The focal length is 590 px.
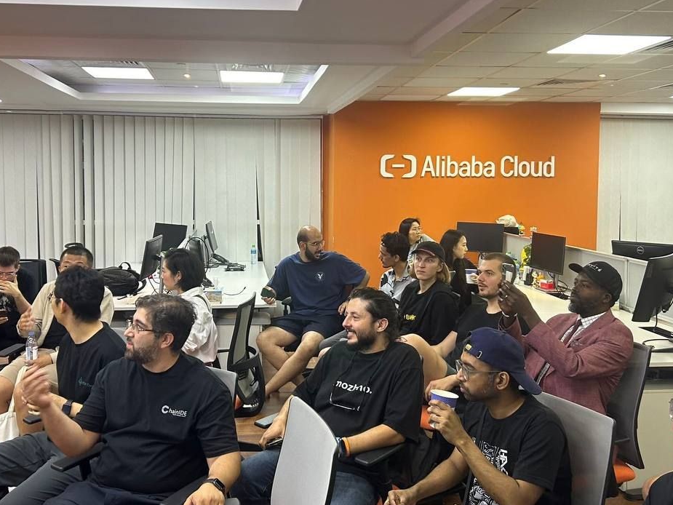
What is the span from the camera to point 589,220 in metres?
7.82

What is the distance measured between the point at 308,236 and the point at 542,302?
211 cm

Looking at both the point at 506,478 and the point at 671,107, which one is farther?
the point at 671,107

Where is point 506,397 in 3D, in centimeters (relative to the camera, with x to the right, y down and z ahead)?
(59, 51, 213)

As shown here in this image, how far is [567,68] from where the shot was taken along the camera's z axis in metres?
5.15

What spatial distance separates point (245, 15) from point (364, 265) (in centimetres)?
445

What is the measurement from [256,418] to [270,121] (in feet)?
14.5

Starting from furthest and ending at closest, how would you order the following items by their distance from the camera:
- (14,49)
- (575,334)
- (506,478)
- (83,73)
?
(83,73) > (14,49) > (575,334) > (506,478)

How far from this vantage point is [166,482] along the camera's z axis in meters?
2.19

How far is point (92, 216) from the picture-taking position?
749 cm

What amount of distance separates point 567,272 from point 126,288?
4180 mm

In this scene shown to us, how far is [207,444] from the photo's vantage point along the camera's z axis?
2179 millimetres

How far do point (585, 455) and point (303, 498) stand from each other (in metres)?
0.96

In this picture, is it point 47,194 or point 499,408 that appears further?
point 47,194

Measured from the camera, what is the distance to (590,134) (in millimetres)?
7583

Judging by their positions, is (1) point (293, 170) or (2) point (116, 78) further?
(1) point (293, 170)

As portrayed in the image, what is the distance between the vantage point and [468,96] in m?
6.67

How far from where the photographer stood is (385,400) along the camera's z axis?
260 cm

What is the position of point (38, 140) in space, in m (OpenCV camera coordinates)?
(-3.80, -1.44, 7.27)

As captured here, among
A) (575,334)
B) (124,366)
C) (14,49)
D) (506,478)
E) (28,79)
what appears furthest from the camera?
(28,79)

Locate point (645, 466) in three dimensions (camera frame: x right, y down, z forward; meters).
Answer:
(1.68, 1.16, 3.36)

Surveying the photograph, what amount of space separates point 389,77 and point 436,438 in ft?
11.4

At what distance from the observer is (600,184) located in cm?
816
